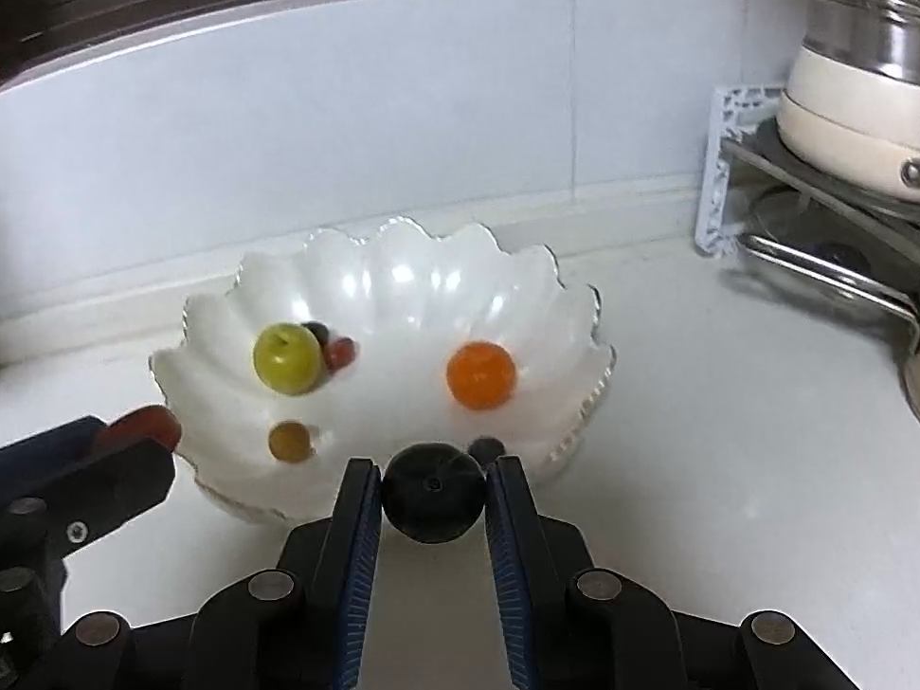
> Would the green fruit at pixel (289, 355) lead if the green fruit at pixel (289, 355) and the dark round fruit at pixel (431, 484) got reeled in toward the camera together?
No
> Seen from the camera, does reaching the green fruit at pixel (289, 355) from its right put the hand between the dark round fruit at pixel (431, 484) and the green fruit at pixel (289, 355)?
Yes
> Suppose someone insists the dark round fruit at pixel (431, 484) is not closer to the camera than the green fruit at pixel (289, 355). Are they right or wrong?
Wrong
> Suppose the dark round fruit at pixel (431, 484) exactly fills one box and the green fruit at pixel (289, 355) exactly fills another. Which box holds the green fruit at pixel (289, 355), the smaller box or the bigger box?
The bigger box
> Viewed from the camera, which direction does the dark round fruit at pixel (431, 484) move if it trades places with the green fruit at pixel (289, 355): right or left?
Left
